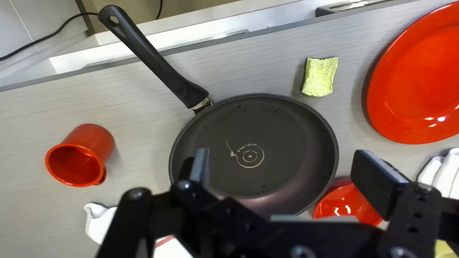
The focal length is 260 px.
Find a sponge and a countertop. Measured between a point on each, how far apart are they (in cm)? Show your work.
Sponge: pixel (320, 77), depth ≈ 44.5 cm
Countertop: pixel (147, 108), depth ≈ 47.9 cm
Offset in the image plane ≈ 30.7 cm
Depth offset = 47.9 − 44.5 = 3.4 cm
Total distance = √(offset in the image plane² + depth offset²) = √(30.7² + 3.4²) = 30.9 cm
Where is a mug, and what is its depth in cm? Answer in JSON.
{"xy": [81, 155], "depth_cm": 49.8}
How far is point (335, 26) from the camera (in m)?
0.42
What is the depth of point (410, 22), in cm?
41.8
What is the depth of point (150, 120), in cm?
49.0
